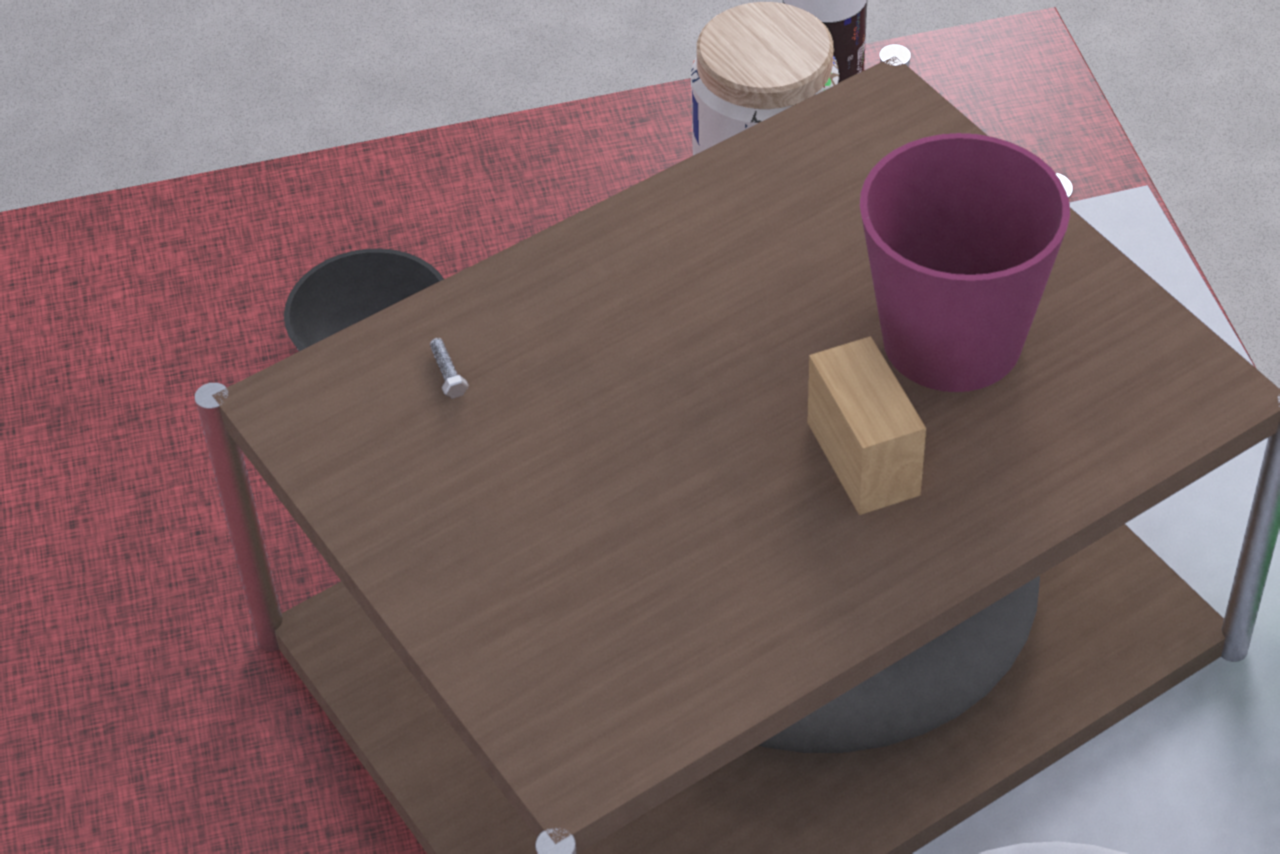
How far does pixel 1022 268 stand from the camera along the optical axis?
1.00m

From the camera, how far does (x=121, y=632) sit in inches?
48.18

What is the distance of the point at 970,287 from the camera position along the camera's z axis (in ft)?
3.28

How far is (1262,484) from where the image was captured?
1094mm

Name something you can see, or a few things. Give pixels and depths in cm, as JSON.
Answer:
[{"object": "bolt", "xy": [448, 370], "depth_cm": 107.5}, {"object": "block", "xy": [865, 425], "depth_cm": 100.1}]

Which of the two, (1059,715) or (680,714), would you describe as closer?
(680,714)

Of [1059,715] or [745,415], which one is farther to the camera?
[1059,715]

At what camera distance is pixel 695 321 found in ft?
3.60

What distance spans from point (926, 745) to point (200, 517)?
387mm

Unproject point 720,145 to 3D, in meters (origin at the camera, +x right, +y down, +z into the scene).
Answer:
(0.038, -0.131, 1.171)

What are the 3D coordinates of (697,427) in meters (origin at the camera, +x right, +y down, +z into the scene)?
(0.024, 0.000, 1.059)

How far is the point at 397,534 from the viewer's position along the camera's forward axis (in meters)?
1.03

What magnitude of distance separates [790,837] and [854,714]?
6.6 centimetres

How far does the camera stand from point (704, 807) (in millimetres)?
1130

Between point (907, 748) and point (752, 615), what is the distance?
18.5 cm

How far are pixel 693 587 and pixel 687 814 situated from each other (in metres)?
0.17

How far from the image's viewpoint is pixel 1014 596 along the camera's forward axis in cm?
118.4

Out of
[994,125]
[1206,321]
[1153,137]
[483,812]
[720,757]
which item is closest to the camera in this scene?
[720,757]
